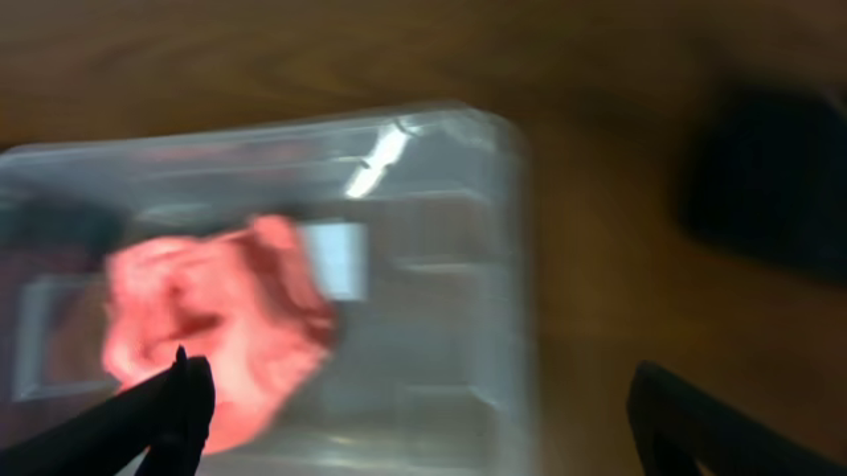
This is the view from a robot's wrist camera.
The left/right gap between the gripper fingers and the container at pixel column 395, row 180 measures 2.4cm to the left.
From the lens, the container is about 38.8cm away.
